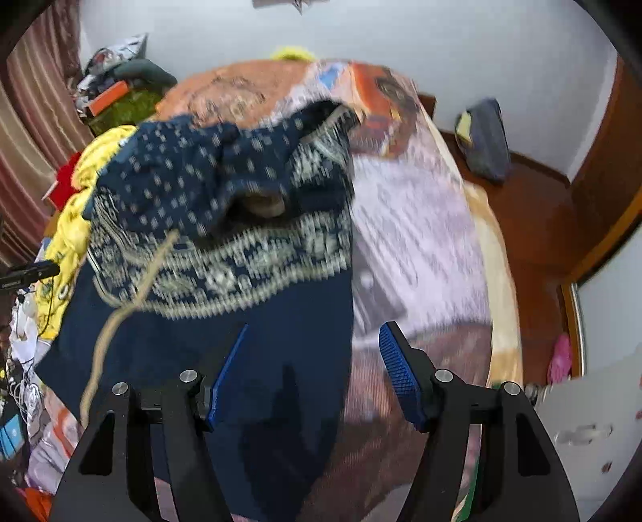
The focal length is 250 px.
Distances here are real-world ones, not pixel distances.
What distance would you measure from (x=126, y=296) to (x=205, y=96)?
58.9 centimetres

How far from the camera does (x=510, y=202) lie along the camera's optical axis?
39.83 inches

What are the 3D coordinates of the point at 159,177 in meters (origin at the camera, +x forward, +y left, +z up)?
(0.282, 0.215, 0.123)

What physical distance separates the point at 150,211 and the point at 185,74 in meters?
1.63

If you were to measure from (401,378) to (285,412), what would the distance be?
0.338 feet

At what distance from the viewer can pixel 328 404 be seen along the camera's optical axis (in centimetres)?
15.6

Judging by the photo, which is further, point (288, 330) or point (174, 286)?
point (174, 286)

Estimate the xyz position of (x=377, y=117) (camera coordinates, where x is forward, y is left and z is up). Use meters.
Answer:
(0.466, -0.142, 0.328)

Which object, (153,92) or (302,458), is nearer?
(302,458)

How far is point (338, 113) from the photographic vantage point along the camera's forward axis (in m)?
0.30

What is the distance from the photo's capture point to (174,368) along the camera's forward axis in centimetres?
15.5

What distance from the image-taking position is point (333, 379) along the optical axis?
16.8cm

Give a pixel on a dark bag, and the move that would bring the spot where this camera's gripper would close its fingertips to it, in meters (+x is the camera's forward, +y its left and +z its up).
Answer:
[482, 141], offset (0.846, -0.905, 0.701)

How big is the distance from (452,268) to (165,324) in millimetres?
277

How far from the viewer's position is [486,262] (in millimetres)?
235

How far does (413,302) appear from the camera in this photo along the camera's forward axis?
206 mm

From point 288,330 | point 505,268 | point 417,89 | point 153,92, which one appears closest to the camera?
point 288,330

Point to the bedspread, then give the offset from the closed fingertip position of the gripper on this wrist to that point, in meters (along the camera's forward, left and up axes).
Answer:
[413, 241], offset (0.113, -0.104, 0.061)

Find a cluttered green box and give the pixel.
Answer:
(120, 109)

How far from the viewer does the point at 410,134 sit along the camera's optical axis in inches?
17.39
